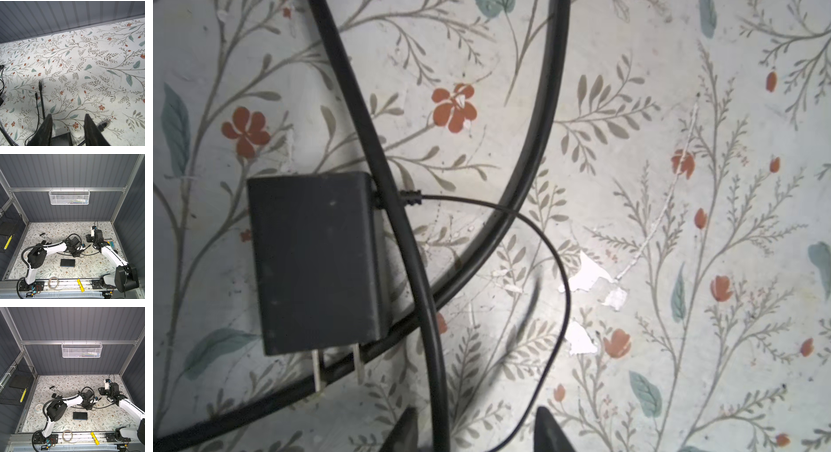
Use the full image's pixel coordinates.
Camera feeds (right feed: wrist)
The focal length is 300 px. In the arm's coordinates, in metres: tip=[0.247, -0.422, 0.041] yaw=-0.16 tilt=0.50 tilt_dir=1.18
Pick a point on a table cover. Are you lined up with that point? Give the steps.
Table cover: pixel (693, 127)
Where the gripper would land: (464, 391)
Offset right in the picture: about 0.104 m
Offset up in the picture: about 0.106 m
Picture right, in the arm's axes = (cos(yaw), sin(yaw)) = (cos(-0.16), sin(-0.16)) = (0.987, -0.159)
Picture up, in the arm's axes = (-sin(yaw), cos(yaw)) = (0.159, 0.987)
Move = offset right * picture right + offset up * picture up = 0.104 * (0.987, -0.159) + 0.106 * (0.159, 0.987) = (0.120, 0.088) m
Target = tip + move = (0.247, -0.422) + (0.120, 0.088) = (0.367, -0.334) m
Length of the move = sqrt(0.120^2 + 0.088^2) = 0.149 m
Lined up (within 0.02 m)? 0.149 >= 0.02, so no
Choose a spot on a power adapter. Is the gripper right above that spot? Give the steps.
Power adapter: pixel (317, 260)
Where the gripper would land: (464, 391)
Offset right in the picture: about -0.046 m
Offset up in the picture: about 0.049 m
Picture right, in the arm's axes = (cos(yaw), sin(yaw)) = (cos(-0.16), sin(-0.16)) = (0.987, -0.159)
Picture up, in the arm's axes = (-sin(yaw), cos(yaw)) = (0.159, 0.987)
Move = offset right * picture right + offset up * picture up = -0.046 * (0.987, -0.159) + 0.049 * (0.159, 0.987) = (-0.038, 0.056) m
Target = tip + move = (0.247, -0.422) + (-0.038, 0.056) = (0.209, -0.366) m
Length of the move = sqrt((-0.038)^2 + 0.056^2) = 0.068 m
Lined up (within 0.02 m)? 0.068 >= 0.02, so no
